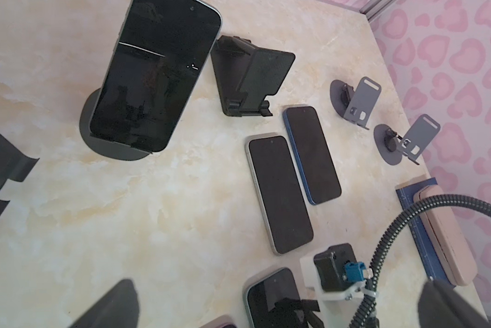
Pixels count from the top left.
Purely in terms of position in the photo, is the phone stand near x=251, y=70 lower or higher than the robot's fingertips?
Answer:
higher
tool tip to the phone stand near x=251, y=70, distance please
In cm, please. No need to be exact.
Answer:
roughly 32 cm
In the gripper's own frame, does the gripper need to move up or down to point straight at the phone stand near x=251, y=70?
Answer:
down
